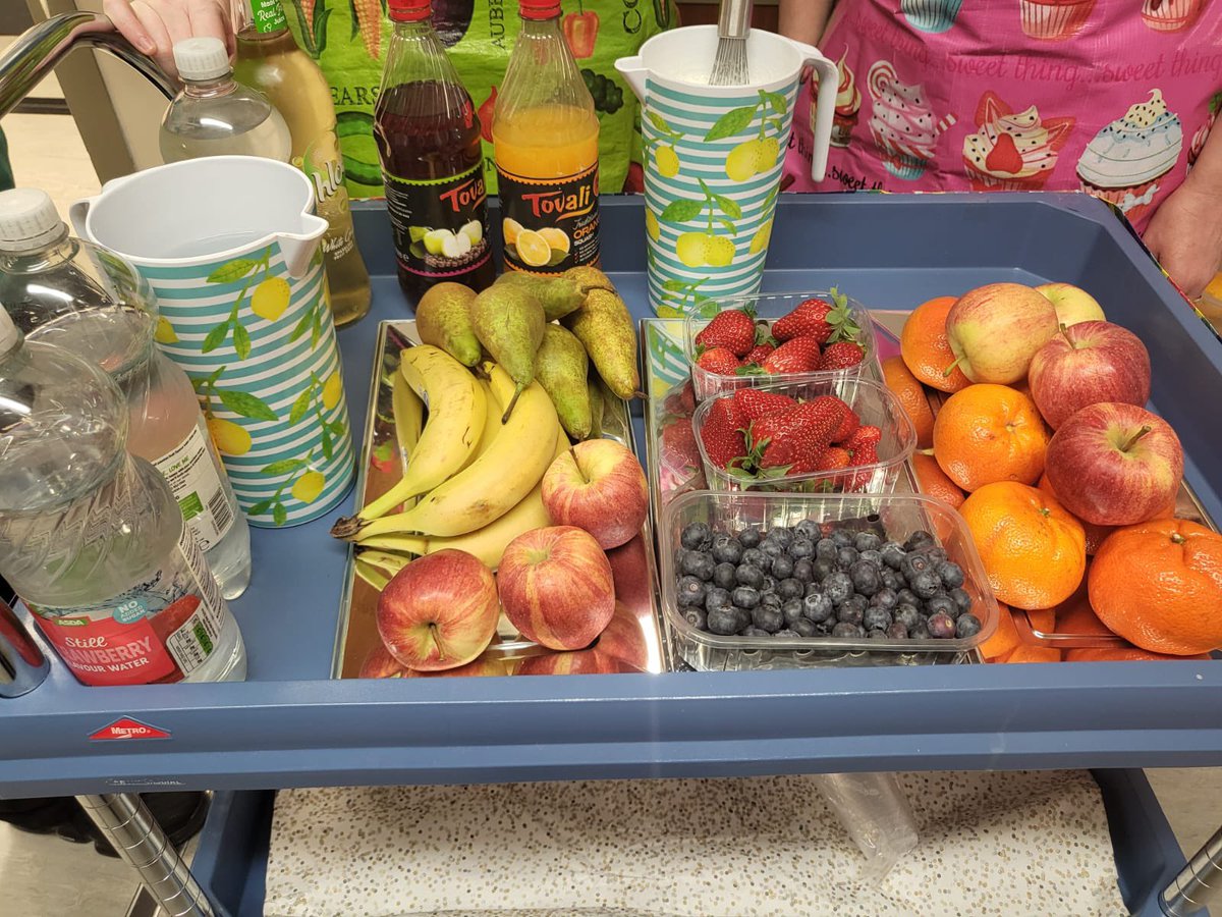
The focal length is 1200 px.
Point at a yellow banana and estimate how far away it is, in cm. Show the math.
Location: (487, 472)
Edges: (365, 536), (555, 409)
Span in the image = √((555 − 365)² + (536 − 409)²) = 229 px
True span ≈ 13.5 cm
Distance = focal length × true span / span in the image = 1200 × 13.5 / 229 = 70.7 cm
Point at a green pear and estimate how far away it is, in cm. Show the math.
Location: (509, 331)
Edges: (499, 283), (508, 418)
Span in the image = √((508 − 499)² + (418 − 283)²) = 135 px
True span ≈ 8.4 cm
Distance = focal length × true span / span in the image = 1200 × 8.4 / 135 = 74.7 cm
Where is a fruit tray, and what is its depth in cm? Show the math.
Location: (507, 638)
Edges: (360, 460), (664, 670)
Span in the image = √((664 − 360)² + (670 − 460)²) = 369 px
True span ≈ 21.5 cm
Distance = focal length × true span / span in the image = 1200 × 21.5 / 369 = 69.9 cm
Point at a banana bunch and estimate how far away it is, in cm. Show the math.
Location: (458, 465)
Edges: (378, 587), (512, 379)
Span in the image = √((512 − 378)² + (587 − 379)²) = 247 px
True span ≈ 14.9 cm
Distance = focal length × true span / span in the image = 1200 × 14.9 / 247 = 72.4 cm
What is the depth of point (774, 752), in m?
0.616
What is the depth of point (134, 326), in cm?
60.5
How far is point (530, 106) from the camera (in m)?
0.817
